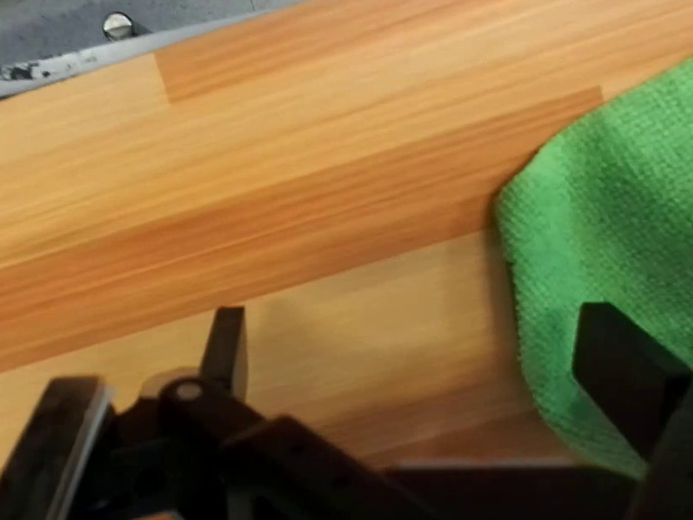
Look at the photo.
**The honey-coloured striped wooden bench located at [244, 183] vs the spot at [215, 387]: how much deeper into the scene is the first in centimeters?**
6.3 cm

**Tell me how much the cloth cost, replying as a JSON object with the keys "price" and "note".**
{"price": null, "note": "The price can't be told from the photo."}

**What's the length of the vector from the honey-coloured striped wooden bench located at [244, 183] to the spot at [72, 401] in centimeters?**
8.9 cm

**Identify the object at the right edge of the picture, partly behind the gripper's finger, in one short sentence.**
It is a green cloth.

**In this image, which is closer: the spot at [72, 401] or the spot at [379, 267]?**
the spot at [72, 401]

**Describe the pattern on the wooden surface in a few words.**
Lighter and darker wood-grain strips

